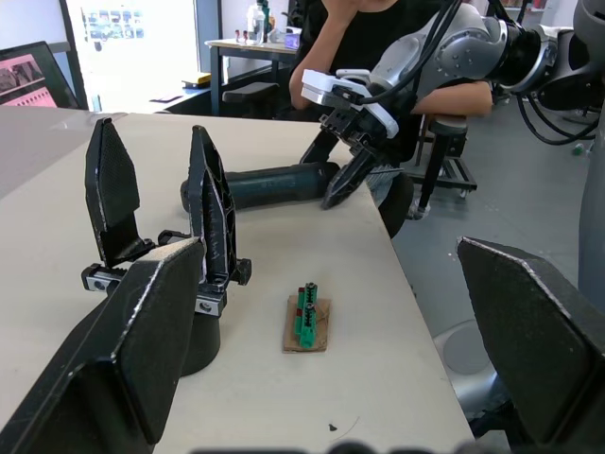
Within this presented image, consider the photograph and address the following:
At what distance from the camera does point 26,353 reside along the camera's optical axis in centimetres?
21.3

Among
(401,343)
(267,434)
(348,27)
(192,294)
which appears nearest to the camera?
(192,294)

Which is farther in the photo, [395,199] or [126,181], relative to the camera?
[395,199]

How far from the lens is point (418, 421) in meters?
0.20

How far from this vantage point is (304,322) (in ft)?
0.77

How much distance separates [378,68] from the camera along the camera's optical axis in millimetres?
374

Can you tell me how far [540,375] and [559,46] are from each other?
370mm

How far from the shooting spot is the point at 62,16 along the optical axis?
110.8 cm

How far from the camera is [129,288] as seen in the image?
0.231 feet

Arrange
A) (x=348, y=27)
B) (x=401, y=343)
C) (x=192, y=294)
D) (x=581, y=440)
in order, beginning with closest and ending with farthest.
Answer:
(x=581, y=440) < (x=192, y=294) < (x=401, y=343) < (x=348, y=27)

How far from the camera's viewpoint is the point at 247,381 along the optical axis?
0.21 meters

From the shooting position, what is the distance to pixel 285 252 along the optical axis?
1.070 ft

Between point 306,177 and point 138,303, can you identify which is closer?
point 138,303

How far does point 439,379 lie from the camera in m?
0.22

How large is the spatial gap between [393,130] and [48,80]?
2.814 feet

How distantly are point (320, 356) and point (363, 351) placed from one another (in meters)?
0.03

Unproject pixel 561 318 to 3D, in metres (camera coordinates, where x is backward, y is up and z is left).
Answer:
(-0.065, -0.017, -0.045)

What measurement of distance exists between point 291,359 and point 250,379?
0.092 feet

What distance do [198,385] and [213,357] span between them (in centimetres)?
1.8

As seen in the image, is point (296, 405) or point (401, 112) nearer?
point (296, 405)

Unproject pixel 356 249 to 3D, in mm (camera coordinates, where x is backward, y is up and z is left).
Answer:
(-337, -25, -47)

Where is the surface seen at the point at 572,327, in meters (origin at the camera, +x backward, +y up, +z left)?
(-0.063, -0.018, -0.045)

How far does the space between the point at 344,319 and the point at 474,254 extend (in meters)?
0.18
